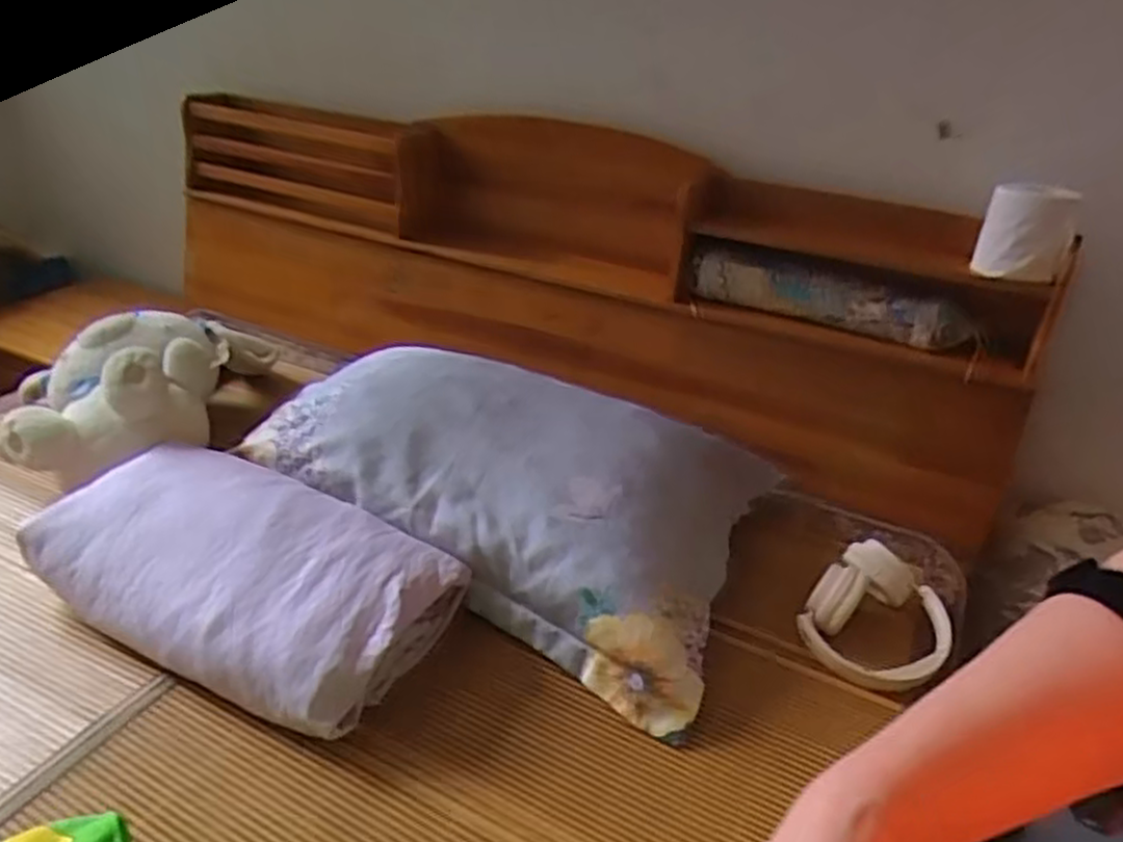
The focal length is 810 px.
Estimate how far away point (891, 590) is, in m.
0.929
